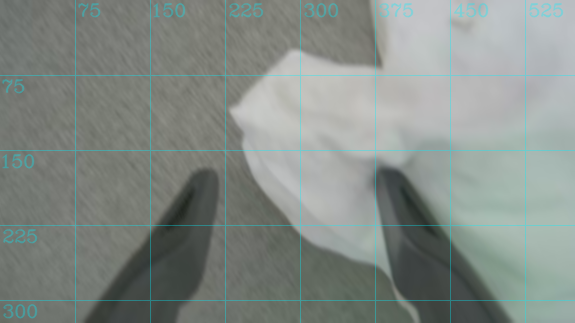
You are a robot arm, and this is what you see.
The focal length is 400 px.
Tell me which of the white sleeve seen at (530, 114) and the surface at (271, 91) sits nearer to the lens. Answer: The white sleeve seen at (530, 114) is nearer.
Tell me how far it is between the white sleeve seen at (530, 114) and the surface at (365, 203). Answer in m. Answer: approx 0.044 meters
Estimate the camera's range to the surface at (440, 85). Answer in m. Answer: Maybe 0.089 meters.
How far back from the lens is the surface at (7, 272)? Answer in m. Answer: I'd estimate 0.137 meters.
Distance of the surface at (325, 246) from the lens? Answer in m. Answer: That's 0.114 meters.
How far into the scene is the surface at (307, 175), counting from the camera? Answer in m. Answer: Close to 0.106 meters.
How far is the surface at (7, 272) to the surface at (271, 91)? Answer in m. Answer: Roughly 0.113 meters.
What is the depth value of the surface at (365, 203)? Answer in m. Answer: I'd say 0.105 meters.
